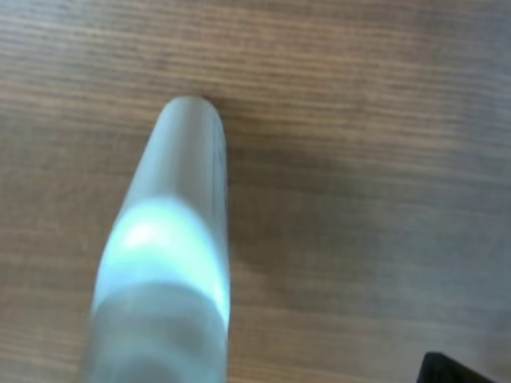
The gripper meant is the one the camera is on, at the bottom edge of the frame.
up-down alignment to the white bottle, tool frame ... Up by 3.4 cm.
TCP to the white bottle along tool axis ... 1.9 cm.
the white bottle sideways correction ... Left by 0.4 cm.
